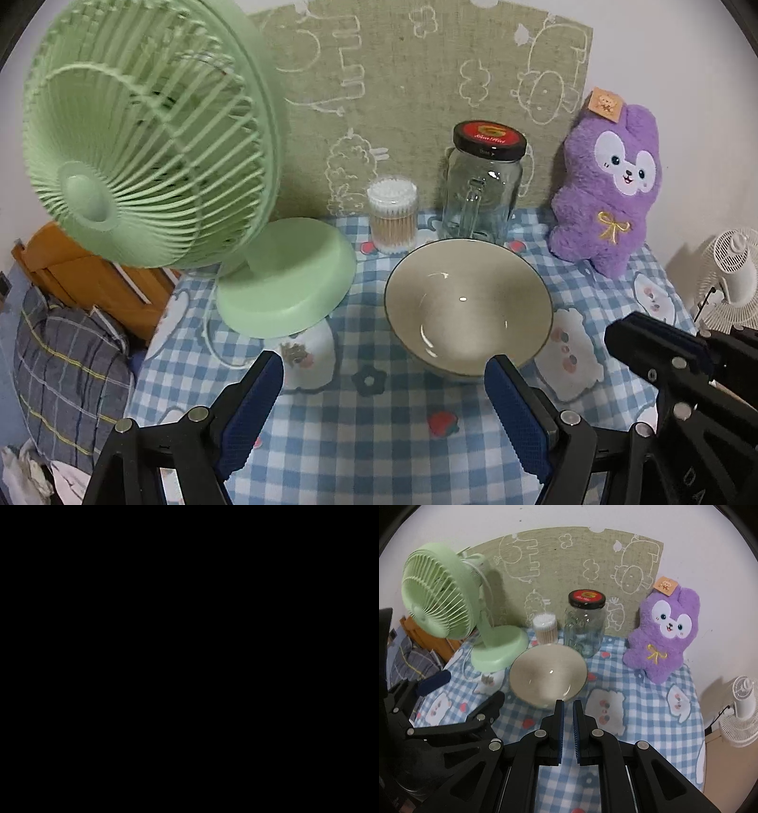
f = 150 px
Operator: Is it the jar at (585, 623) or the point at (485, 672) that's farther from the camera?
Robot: The point at (485, 672) is the farther one.
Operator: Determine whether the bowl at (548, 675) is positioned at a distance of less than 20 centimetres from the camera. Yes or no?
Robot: no
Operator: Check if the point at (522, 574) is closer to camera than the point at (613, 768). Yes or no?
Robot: no
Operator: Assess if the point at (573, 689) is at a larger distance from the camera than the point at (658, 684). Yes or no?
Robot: no
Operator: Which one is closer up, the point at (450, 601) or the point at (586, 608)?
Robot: The point at (450, 601).
